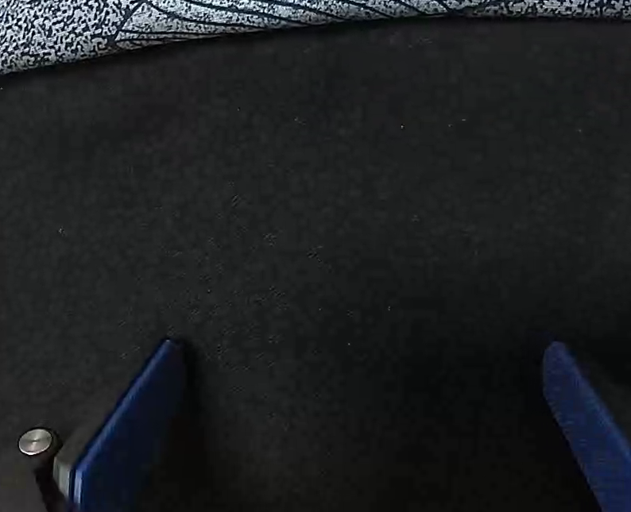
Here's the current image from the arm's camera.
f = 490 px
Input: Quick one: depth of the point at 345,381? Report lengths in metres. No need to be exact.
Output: approx. 0.12 metres
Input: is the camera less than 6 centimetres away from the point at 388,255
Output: no
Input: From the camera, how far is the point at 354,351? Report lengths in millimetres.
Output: approx. 124 millimetres
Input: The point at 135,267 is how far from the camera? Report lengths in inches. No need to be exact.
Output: approx. 5 inches
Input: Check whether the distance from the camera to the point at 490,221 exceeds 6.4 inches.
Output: no
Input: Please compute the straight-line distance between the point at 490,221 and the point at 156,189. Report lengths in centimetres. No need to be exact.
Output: approx. 9 centimetres
